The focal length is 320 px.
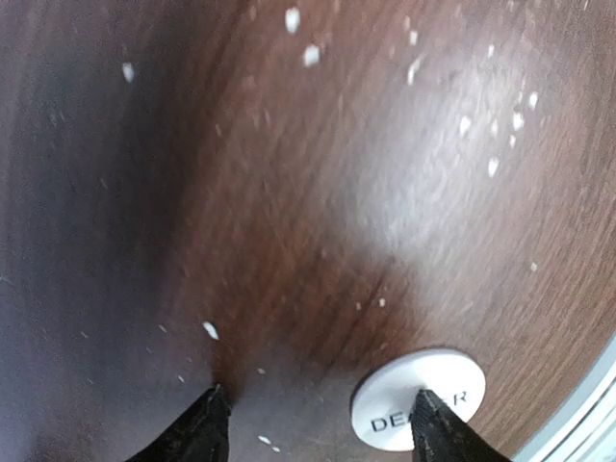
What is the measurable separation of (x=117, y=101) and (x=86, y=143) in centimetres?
1.5

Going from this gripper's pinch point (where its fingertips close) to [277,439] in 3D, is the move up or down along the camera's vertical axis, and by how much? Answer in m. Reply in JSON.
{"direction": "down", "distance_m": 0.019}

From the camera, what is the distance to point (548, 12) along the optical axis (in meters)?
0.06

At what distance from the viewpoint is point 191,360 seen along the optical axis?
0.09 m

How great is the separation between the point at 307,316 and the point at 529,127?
8.0 centimetres

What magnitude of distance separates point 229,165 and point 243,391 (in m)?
0.07

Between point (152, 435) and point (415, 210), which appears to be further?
point (152, 435)

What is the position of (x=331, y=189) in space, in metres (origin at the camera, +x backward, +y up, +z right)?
(-0.075, 0.012, 0.004)

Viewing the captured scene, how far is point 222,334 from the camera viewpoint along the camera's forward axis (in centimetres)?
8.6

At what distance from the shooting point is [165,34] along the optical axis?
61 millimetres

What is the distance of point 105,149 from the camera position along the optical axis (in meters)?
0.07

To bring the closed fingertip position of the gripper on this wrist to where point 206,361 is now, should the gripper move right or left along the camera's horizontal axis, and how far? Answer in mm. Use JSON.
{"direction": "left", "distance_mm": 34}

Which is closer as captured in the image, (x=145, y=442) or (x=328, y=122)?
(x=328, y=122)

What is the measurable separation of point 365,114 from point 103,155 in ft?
0.22

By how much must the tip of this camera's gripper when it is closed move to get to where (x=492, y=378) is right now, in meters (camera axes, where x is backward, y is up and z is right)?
(-0.005, 0.003, 0.062)

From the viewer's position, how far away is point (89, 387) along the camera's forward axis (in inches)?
3.68

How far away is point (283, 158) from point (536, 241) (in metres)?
0.08

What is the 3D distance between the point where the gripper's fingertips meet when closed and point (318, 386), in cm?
0.8

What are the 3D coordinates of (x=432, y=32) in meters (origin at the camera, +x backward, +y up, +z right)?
(-0.064, 0.050, 0.028)

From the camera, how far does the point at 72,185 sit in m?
0.07

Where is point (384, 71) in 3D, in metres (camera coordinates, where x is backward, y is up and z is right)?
(-0.067, 0.039, 0.016)

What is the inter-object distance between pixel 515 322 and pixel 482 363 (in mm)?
18

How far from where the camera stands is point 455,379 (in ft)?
0.30

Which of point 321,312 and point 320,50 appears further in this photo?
point 321,312

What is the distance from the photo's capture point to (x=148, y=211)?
2.94 inches
